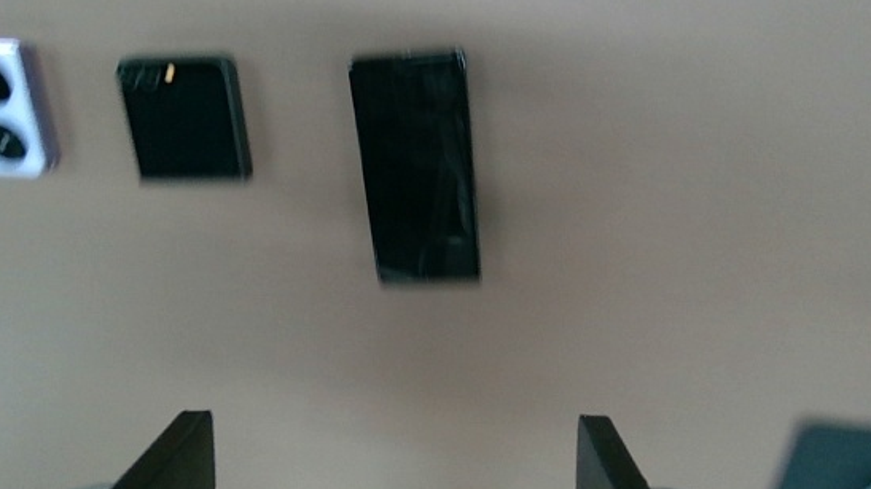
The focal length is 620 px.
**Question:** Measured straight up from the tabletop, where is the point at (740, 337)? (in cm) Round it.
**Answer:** 0

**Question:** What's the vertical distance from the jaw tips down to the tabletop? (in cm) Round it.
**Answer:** 25

